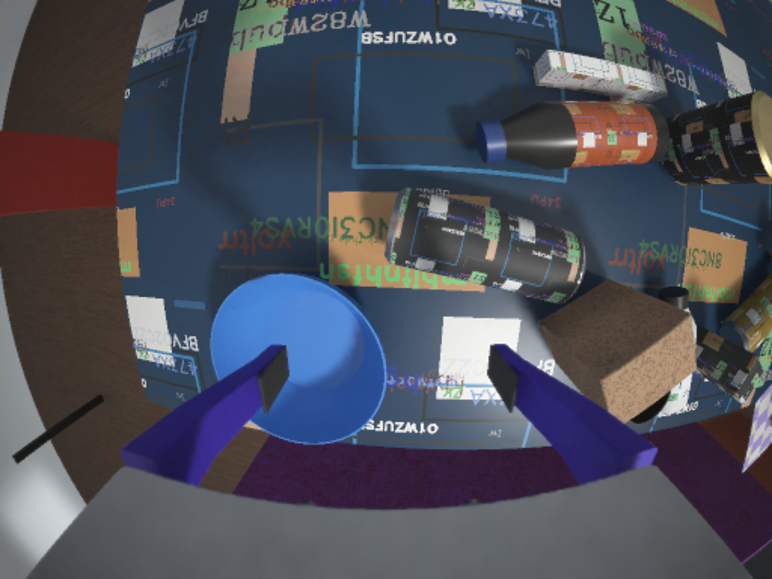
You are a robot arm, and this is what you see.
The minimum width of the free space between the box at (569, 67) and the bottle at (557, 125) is 0.5 inches.
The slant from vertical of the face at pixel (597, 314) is 0 degrees.
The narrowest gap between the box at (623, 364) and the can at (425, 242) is 0.8 inches.
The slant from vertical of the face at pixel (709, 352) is 0 degrees.
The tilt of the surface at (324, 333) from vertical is 90 degrees.
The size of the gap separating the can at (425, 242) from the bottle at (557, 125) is 1.2 inches.
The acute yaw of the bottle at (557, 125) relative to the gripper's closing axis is 11 degrees.
